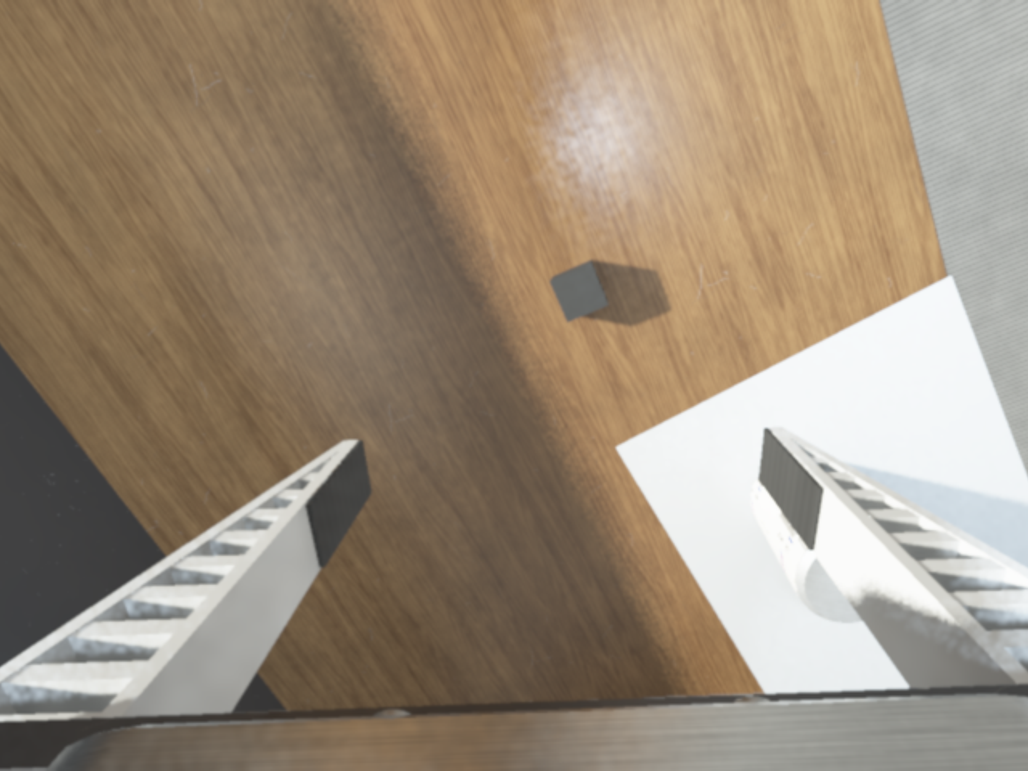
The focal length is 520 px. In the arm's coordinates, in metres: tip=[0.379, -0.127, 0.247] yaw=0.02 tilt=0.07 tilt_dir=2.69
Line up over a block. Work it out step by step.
Block: at (579, 291)
Spot straight below the gripper: (583, 303)
Error right in the picture: about -0.002 m
Error up in the picture: about 0.009 m
Picture right, in the arm's axes = (cos(yaw), sin(yaw)) = (cos(0.02), sin(0.02)) = (1.000, 0.020)
Picture up, in the arm's axes = (-sin(yaw), cos(yaw)) = (-0.020, 1.000)
Move = error right * picture right + error up * picture up = -0.002 * (1.000, 0.020) + 0.009 * (-0.020, 1.000) = (-0.002, 0.009) m
Goal = tip + move = (0.379, -0.127) + (-0.002, 0.009) = (0.377, -0.118) m
Length of the move = sqrt((-0.002)^2 + 0.009^2) = 0.009 m
Lined up before the move (within 0.02 m)? 0.009 < 0.02, so yes
